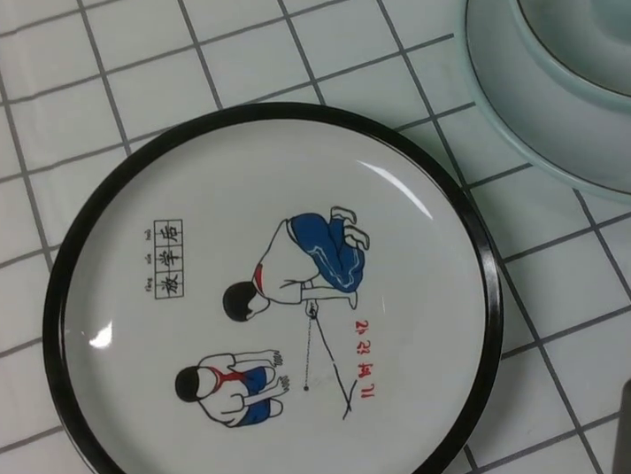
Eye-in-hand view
[request] Depth of the surface at (624,108) from the viewer?
[reply] The surface at (624,108) sits about 33.8 centimetres away.
[request] Say whether the surface at (47,97) sits closer to the lens than the surface at (477,288) does. (yes/no)
[reply] no
[request] How distant is the surface at (47,97) from the surface at (304,417)?
[reply] Approximately 20.1 centimetres.
[request] quick q: the surface at (136,339) under 21 centimetres from the cam? (yes/no)
[reply] no
[request] What is the distance between the camera and the surface at (316,473)?
[reply] Maybe 32.7 centimetres.
[request] Please report the distance between the lens and the surface at (304,417).
[reply] Depth: 33.5 centimetres.
